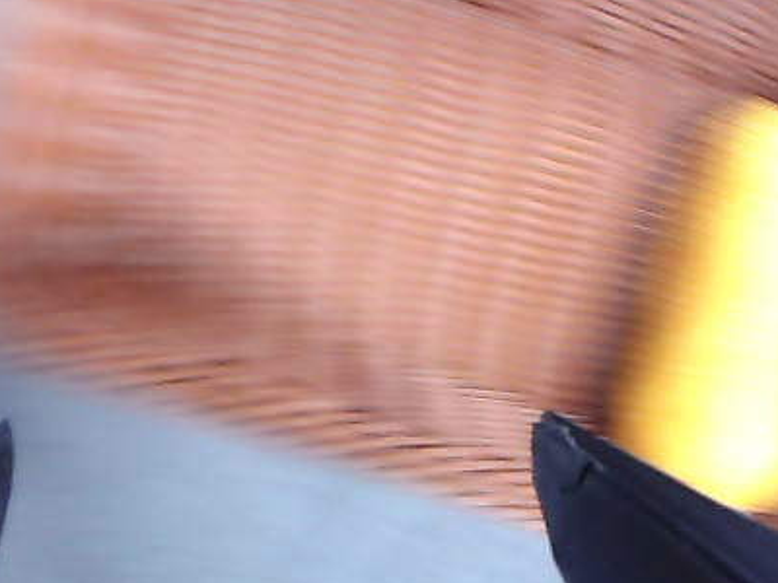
fingertips to the basket at pixel <378, 189> along approach axis (metres) ... 0.22
lateral move to align with the basket at pixel <378, 189> (metres) ... 0.04 to the right
